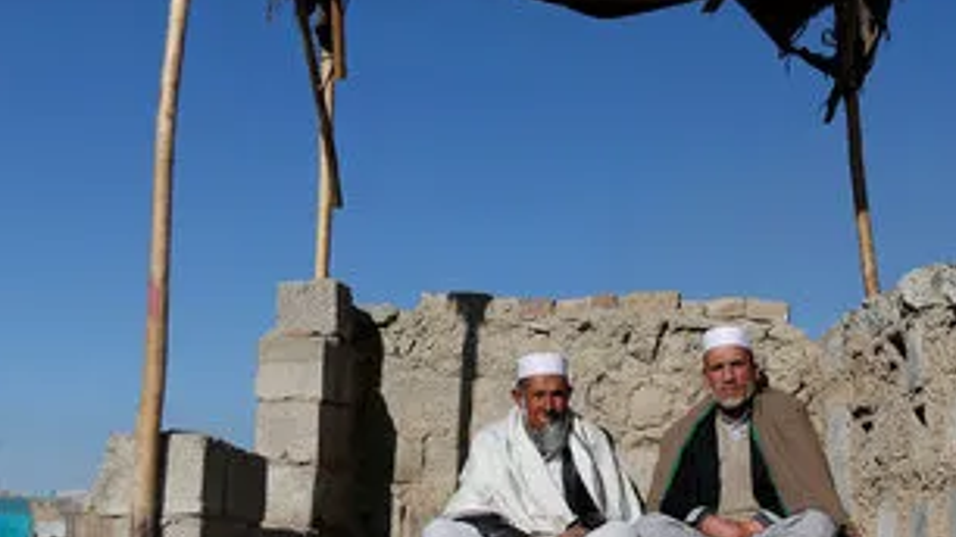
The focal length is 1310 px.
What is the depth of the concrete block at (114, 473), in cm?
547.7
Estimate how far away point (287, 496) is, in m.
6.859
